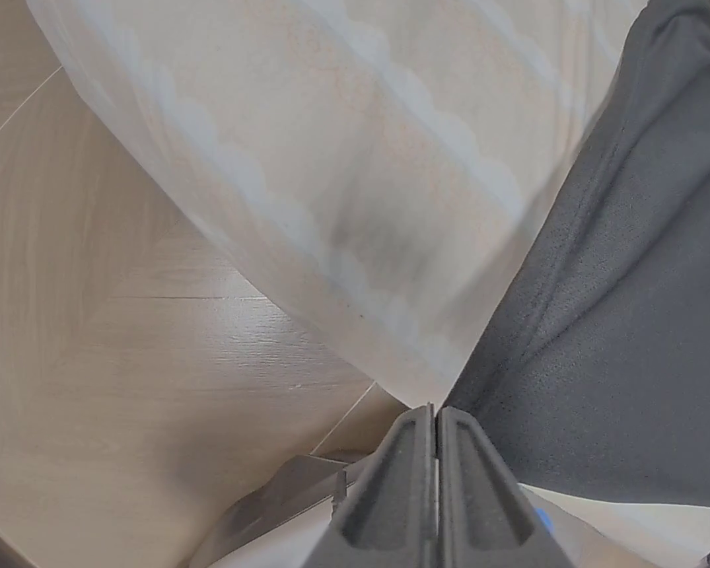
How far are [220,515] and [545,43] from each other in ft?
2.380

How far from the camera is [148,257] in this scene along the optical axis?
50.9 centimetres

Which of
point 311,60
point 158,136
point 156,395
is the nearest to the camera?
point 311,60

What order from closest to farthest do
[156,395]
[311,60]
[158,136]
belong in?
[311,60] → [158,136] → [156,395]

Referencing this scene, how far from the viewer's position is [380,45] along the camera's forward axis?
12.6 cm

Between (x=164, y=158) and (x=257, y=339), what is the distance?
41.2 centimetres

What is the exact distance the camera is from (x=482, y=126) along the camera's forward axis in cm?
13.6

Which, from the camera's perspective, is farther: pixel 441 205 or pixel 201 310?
pixel 201 310

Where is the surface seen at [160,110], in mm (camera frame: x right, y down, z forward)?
(-88, -71, 132)

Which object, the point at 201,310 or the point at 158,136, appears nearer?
the point at 158,136

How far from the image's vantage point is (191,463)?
20.16 inches

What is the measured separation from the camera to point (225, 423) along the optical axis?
524mm

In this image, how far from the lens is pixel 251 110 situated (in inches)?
4.93

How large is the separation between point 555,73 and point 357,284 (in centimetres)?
15.5

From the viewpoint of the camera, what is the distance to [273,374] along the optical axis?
1.767 ft

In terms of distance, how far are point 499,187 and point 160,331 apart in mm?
532

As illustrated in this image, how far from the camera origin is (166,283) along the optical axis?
514 mm

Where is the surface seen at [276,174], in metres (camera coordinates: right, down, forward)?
(-0.032, -0.042, 0.131)

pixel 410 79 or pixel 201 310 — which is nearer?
pixel 410 79

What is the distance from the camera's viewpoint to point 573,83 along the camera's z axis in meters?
0.145

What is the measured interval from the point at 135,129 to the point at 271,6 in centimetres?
8.8

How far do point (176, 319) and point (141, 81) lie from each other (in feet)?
1.466

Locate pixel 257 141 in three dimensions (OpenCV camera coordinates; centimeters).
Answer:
(-4.0, -5.4, 12.8)
